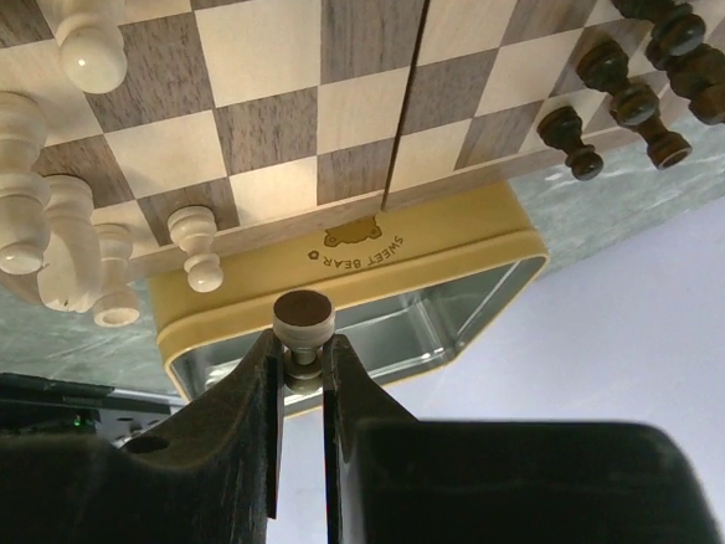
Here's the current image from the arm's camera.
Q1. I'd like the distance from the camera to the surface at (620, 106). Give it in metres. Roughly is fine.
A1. 0.18 metres.

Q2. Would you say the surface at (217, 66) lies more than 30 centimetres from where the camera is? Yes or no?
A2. No.

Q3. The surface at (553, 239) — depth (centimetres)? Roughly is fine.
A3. 42 centimetres.

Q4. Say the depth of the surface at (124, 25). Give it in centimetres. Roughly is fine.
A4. 11 centimetres.

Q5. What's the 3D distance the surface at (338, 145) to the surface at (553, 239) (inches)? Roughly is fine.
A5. 11 inches.

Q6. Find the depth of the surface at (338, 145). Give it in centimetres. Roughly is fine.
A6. 18 centimetres.

